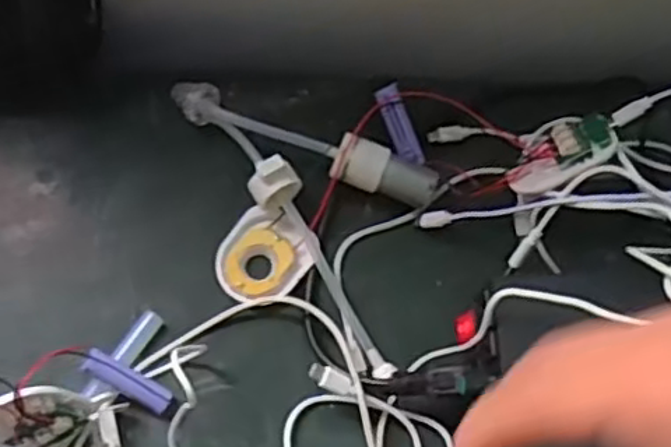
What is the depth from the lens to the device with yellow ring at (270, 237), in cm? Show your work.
Edges: (266, 158), (265, 298)
Physical size parallel to the image plane ≈ 7.8 cm
Size in pixels = √((266 − 265)² + (298 − 158)²) = 140 px
Focal length ≈ 790 px
Depth = focal length × physical size / size in pixels = 790 × 7.8 / 140 = 44.0 cm
